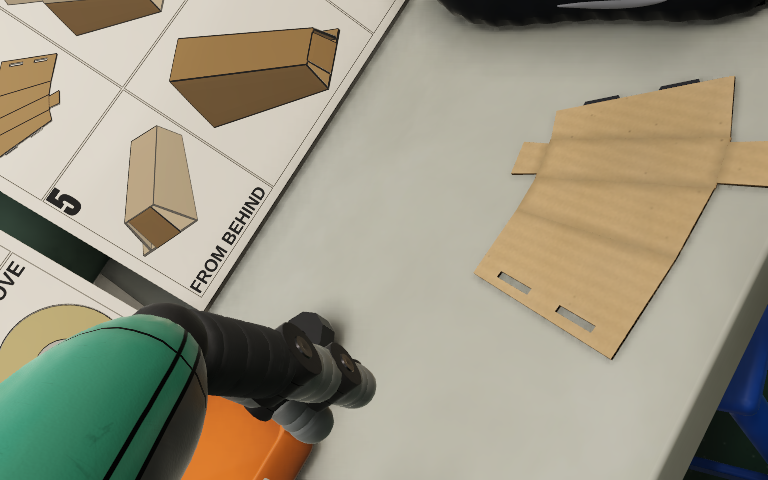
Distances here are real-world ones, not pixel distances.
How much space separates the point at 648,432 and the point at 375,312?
0.183 m

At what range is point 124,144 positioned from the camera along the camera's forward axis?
0.533 m

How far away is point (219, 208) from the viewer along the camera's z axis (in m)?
0.550

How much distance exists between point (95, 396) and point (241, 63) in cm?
48.7

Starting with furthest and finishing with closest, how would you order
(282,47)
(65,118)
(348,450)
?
1. (282,47)
2. (65,118)
3. (348,450)

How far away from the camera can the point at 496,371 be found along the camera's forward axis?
0.375 metres

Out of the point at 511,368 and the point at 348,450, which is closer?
the point at 511,368

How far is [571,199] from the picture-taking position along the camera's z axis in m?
0.400

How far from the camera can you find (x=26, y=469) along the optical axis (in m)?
0.088

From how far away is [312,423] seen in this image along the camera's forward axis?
0.709 feet

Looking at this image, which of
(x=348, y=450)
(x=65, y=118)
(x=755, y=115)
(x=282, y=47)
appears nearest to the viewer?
(x=755, y=115)

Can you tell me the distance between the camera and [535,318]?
37.8 centimetres

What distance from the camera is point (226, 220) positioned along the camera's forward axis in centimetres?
55.1

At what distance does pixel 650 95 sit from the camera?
0.404m

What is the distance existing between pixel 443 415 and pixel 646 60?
0.772 feet

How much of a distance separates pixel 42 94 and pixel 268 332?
43.1 centimetres

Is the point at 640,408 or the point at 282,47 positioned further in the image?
the point at 282,47

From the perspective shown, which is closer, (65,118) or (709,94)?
(709,94)

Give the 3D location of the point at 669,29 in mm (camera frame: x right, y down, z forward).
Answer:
(167, -123, 423)

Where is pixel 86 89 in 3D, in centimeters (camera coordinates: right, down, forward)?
(-21.7, -11.0, 52.7)

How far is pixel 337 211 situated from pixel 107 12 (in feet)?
0.741

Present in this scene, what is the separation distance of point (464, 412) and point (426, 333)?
5.7 cm

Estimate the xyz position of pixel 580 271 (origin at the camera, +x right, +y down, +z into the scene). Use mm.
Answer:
(102, 16, 374)
